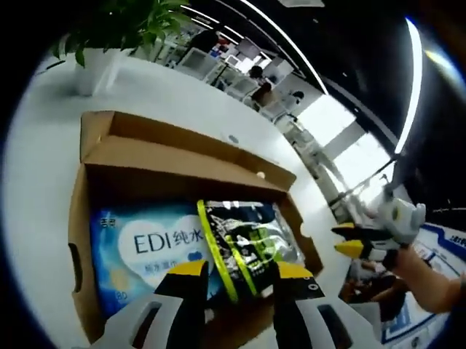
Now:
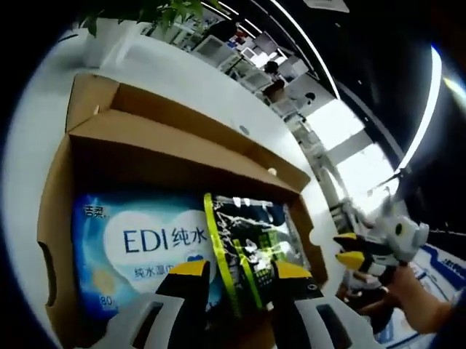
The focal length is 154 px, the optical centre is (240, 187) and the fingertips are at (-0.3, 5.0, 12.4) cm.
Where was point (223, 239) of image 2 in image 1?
[216, 236]
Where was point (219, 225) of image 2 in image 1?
[212, 225]
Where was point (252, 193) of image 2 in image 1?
[241, 196]
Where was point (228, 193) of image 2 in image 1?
[219, 198]
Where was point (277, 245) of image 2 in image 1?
[267, 239]
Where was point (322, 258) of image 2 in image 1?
[314, 248]
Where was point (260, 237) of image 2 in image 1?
[250, 233]
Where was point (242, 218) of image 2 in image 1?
[232, 219]
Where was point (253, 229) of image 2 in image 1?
[244, 227]
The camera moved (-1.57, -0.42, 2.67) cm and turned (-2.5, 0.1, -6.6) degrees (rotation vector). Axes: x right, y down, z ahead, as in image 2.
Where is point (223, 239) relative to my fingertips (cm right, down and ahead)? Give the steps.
In image 1: (216, 236)
Lens distortion: small
Corrected for the turn = (216, 236) rotated by (2.5, -0.1, 6.6) degrees = (211, 226)
Disparity in y = 226 - 239 = -13 px
Pixels from centre = 226 - 187 = 39 px
Depth = (focal length × move down - pixels from centre × move ahead) / disparity = (154 × (-0.42) - 39 × 2.67) / (-13) = (-64.68 - 104.13) / (-13) = -168.81 / (-13) = 13.0 cm
Right of the camera ≈ -1.5 cm
Down from the camera ≈ 4.6 cm
Offset = (right, down, depth) - fingertips = (-1.5, 4.6, 13.0) - (-0.3, 5.0, 12.4) = (-1.2, -0.4, 0.6) cm
Would the fingertips close on that exact spot? maybe
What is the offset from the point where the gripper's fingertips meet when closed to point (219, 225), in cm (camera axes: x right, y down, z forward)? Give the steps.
In image 1: (212, 225)
Lens distortion: small
Corrected for the turn = (212, 225) rotated by (2.5, -0.1, 6.6) degrees = (208, 215)
Disparity in x = 208 - 219 = -11 px
Pixels from centre = 208 - 240 = -32 px
Depth = (focal length × move right - pixels from centre × move ahead) / disparity = (154 × (-1.57) - (-32) × 2.67) / (-11) = (-241.78 - (-85.44)) / (-11) = -156.34 / (-11) = 14.2 cm
Right of the camera = (x - centre x) × depth / focal length = (219 - 240) × 14.2 / 154 = -1.9 cm
Down from the camera = (y - centre y) × depth / focal length = (225 - 187) × 14.2 / 154 = 3.5 cm
Offset = (right, down, depth) - fingertips = (-1.9, 3.5, 14.2) - (-0.3, 5.0, 12.4) = (-1.6, -1.5, 1.8) cm
Would the fingertips close on that exact spot? no
